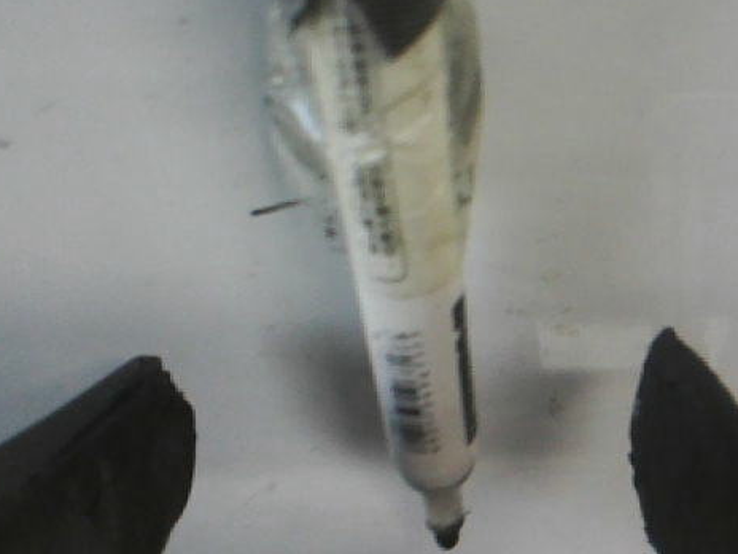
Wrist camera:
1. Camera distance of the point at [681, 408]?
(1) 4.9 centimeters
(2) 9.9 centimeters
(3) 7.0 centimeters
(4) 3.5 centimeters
2
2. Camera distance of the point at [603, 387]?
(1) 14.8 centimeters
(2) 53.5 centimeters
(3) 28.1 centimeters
1
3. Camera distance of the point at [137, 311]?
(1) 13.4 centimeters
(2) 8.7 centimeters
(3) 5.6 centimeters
1
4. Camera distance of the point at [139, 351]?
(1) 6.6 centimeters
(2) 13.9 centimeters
2
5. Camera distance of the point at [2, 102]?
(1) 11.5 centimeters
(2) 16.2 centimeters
1
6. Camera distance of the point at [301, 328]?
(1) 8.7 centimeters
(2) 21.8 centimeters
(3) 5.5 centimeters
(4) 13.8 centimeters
4
